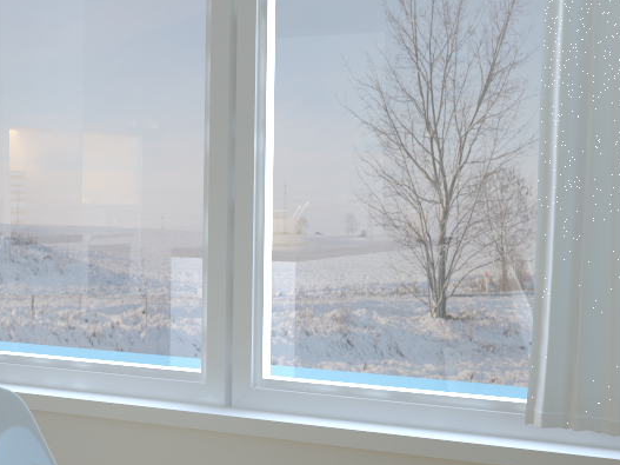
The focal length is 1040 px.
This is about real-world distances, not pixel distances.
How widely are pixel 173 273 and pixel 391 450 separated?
898 mm

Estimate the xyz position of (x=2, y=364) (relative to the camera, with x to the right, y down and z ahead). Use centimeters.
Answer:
(-102, 44, 348)

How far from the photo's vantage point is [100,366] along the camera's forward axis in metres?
3.34

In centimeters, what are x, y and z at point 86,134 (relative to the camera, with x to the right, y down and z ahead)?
(-72, -32, 337)

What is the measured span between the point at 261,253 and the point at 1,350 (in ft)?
3.44

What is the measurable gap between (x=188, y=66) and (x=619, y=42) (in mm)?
1326

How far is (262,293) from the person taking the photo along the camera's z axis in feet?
10.2

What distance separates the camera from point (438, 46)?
287 centimetres

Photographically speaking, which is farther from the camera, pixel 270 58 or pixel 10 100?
pixel 10 100

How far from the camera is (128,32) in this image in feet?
10.8

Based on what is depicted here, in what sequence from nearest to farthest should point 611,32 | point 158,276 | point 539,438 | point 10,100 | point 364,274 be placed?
point 611,32 < point 539,438 < point 364,274 < point 158,276 < point 10,100

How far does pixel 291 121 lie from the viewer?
3.06 meters

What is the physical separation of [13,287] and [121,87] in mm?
782

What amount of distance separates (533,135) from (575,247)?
1.17ft

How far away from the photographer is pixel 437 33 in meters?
2.87

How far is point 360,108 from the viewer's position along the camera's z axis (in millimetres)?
2971

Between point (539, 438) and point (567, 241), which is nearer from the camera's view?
point (567, 241)

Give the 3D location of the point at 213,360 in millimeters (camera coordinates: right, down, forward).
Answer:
(-291, 386, 3151)

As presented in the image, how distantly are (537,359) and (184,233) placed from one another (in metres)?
1.17

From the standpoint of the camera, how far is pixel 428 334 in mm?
2903

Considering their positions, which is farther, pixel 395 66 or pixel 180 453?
pixel 180 453

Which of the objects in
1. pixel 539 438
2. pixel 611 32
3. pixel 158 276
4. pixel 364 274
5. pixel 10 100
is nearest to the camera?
pixel 611 32

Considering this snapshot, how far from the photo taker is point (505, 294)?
281 cm
